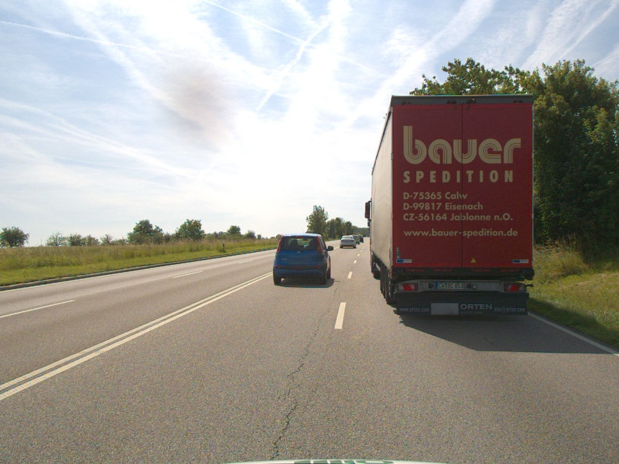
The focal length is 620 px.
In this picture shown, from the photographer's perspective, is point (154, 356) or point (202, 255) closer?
point (154, 356)

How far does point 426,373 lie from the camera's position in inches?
279

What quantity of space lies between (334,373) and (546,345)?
3.56 m

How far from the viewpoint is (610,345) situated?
8802 millimetres

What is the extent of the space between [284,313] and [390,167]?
351cm

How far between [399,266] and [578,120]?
13.7 m

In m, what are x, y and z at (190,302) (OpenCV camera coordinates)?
(-2.73, 1.55, 14.39)

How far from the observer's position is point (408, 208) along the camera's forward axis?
1108 cm

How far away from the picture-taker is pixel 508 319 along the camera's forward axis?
450 inches

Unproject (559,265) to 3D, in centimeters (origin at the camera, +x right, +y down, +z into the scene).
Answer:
(771, 99, 1929)

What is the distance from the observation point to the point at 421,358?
7898 mm

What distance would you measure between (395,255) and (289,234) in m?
8.17

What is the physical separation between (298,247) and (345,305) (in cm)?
526

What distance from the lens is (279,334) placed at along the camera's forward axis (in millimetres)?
9751

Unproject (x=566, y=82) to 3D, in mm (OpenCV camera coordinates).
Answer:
(9403, -5196, 22753)

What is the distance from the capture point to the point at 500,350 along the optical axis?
842 centimetres

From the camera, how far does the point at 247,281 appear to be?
68.7ft

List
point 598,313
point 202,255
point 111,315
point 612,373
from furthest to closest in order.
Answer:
point 202,255, point 111,315, point 598,313, point 612,373

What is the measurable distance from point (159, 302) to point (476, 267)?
7.32 metres

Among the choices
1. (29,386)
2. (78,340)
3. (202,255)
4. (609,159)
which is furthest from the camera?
(202,255)

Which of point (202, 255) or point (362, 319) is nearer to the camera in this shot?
point (362, 319)

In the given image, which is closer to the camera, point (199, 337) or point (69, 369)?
point (69, 369)

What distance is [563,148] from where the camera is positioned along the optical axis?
880 inches
